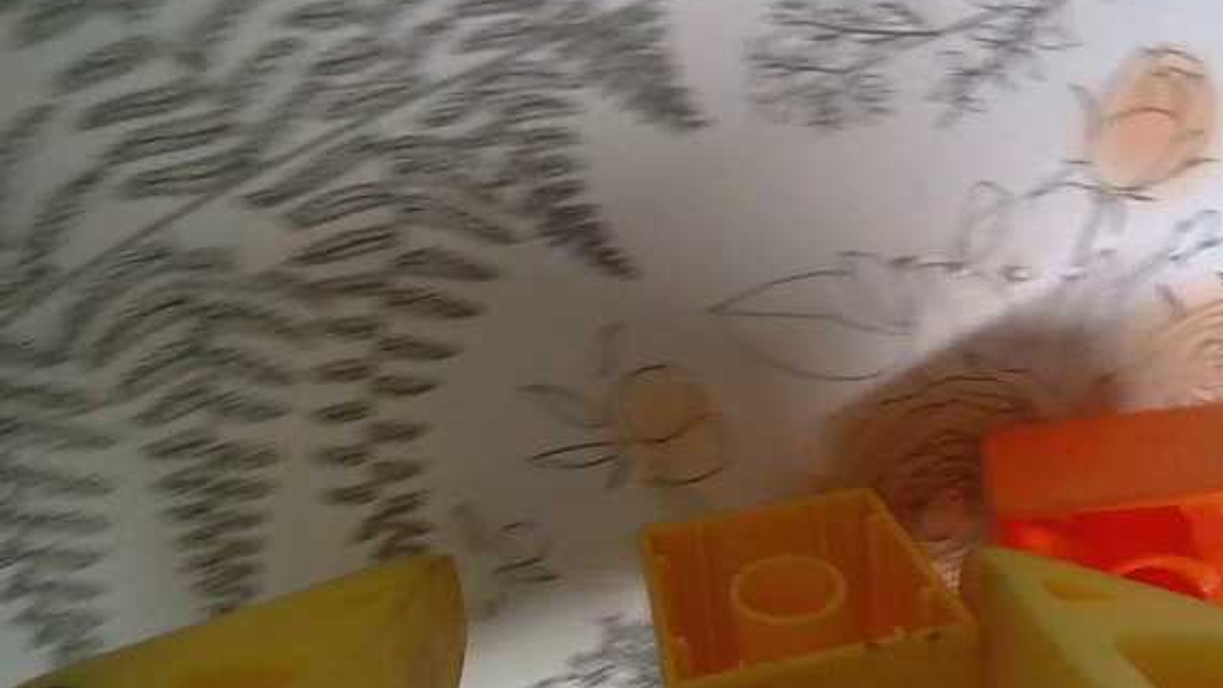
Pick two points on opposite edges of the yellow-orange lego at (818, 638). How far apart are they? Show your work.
Physical size ≈ 3.2 cm
Opposite edges: (659, 666), (969, 612)
Size in the image = √((969 - 659)² + (666 - 612)²) = 315 px
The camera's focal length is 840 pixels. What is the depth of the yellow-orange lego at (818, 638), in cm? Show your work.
Depth = focal length × physical size / size in the image = 840 × 3.2 / 315 = 8.5 cm
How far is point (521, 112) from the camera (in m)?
0.10
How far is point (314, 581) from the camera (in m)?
0.10
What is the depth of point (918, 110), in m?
0.10
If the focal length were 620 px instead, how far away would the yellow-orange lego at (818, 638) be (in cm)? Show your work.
Depth = focal length × physical size / size in the image = 620 × 3.2 / 315 = 6.3 cm
